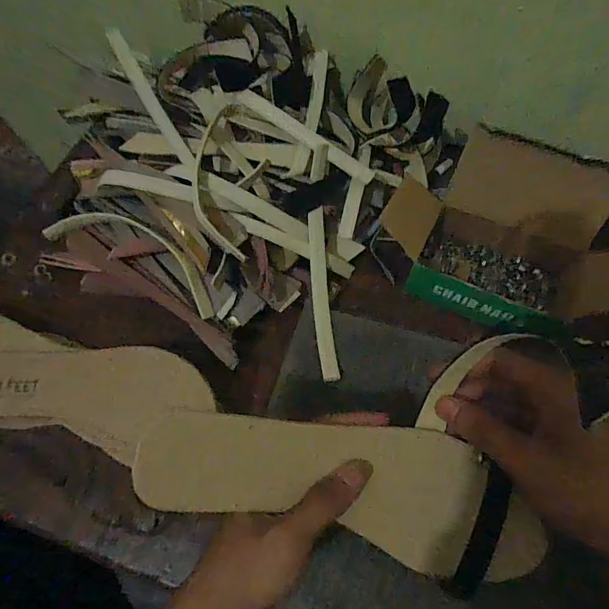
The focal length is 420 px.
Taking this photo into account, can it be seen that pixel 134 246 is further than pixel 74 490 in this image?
Yes

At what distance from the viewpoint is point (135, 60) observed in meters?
0.36

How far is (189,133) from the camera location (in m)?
0.36

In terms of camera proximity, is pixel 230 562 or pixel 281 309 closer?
pixel 230 562

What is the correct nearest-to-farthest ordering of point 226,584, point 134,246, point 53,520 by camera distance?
point 226,584 → point 53,520 → point 134,246

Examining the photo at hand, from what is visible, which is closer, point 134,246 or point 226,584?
point 226,584

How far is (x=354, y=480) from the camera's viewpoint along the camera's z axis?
24.4 cm

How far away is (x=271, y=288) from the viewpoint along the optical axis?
34.7 cm

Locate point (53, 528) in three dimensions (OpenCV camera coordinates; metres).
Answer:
(-0.187, 0.167, 0.312)

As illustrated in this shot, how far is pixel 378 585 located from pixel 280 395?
14.2cm

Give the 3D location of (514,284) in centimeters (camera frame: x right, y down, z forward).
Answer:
(17.9, -1.7, 35.7)

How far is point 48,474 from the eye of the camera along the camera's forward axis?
1.055ft

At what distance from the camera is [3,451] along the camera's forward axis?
31.5 centimetres

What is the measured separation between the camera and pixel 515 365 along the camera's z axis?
0.33 meters

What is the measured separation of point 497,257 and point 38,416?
0.40 meters

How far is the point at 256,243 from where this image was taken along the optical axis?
347 mm

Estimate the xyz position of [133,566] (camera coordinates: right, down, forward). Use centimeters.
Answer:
(-12.5, 19.1, 30.5)

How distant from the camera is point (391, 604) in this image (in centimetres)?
27.3

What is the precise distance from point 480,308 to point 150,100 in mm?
326

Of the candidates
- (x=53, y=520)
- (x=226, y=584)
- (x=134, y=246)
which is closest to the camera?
(x=226, y=584)

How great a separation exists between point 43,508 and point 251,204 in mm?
283

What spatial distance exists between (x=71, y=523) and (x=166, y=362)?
0.445 ft

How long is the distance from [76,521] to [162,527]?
66 mm
